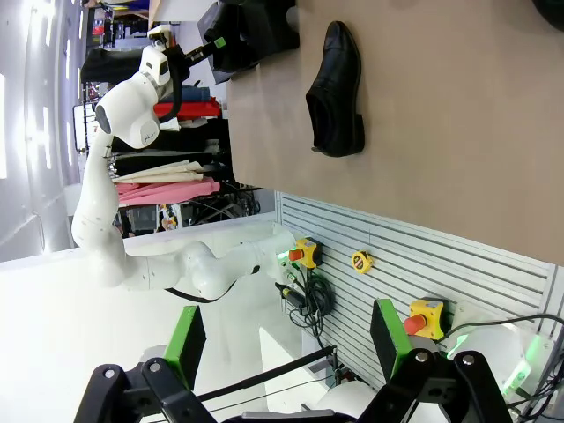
Which sits further from the lens, the shoe near <337, 88> or the surface at <328, 368>? Answer in a sentence. Seen from the camera, of the surface at <328, 368> and the shoe near <337, 88> the further one is the surface at <328, 368>.
How far from the camera would you say the surface at <72, 258> is? Answer in a sentence. The surface at <72, 258> appears at a camera distance of 1.33 metres.
Please tell me the depth of the surface at <38, 278> as seen from the camera. Answer in a sentence. The z-distance from the camera to the surface at <38, 278> is 1.23 metres.
From the camera's viewpoint, is the surface at <256, 283> closer in than the surface at <166, 20>? Yes.
the surface at <253, 315> or the surface at <361, 63> nearer to camera
Answer in a sentence. The surface at <253, 315> and the surface at <361, 63> differ in depth, and the closer of them is the surface at <361, 63>.
Straight-line distance, the surface at <72, 258> to the shoe near <337, 88>? Answer in a sentence. As the crow flies, the surface at <72, 258> to the shoe near <337, 88> is 1.45 metres.
